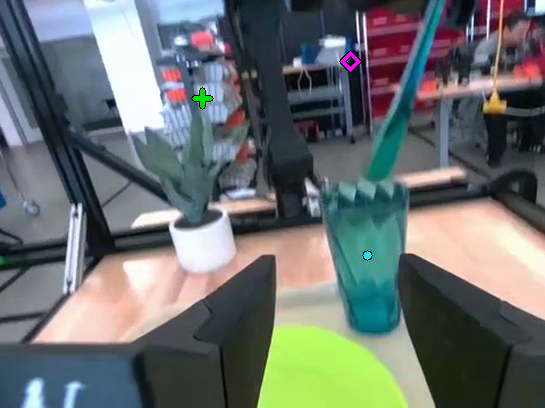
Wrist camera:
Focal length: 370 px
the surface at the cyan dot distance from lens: 0.36 m.
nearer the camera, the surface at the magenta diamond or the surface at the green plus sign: The surface at the green plus sign.
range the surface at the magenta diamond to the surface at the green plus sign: 1.69 m.
